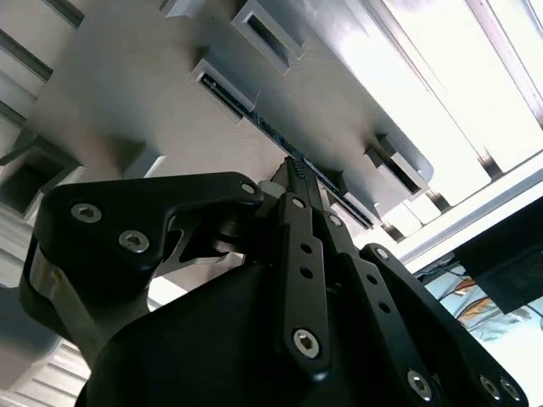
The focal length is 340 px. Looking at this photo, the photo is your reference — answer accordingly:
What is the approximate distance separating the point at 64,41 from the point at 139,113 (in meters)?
0.055

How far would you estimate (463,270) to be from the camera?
3.795 ft

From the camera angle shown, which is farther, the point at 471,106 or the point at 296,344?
the point at 471,106

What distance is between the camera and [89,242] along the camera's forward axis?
0.071 m

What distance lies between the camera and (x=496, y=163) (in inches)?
8.84

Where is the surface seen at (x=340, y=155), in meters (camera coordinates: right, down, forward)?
(0.045, -0.029, 0.217)

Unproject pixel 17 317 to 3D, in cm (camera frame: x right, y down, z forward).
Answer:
(-7.8, 3.6, 10.3)

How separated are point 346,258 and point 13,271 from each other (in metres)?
0.305

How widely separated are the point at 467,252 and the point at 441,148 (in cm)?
87.7

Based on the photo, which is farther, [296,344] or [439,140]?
[439,140]

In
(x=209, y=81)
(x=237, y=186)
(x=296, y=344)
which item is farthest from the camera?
(x=209, y=81)

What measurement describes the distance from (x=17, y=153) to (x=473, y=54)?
26.8 cm

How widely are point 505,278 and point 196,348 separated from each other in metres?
1.072

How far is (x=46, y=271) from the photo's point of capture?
78 mm

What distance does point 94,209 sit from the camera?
79 mm

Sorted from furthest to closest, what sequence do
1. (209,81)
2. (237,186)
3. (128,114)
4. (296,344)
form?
1. (128,114)
2. (209,81)
3. (237,186)
4. (296,344)

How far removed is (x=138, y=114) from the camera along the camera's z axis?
20.4cm

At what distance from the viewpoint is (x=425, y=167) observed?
222 millimetres

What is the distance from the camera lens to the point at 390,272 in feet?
0.371

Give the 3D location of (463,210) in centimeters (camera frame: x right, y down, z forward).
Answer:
(14.2, 0.7, 24.6)

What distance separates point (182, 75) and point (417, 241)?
0.207 metres

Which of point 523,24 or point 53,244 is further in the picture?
point 523,24

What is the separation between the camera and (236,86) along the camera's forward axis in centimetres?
17.3
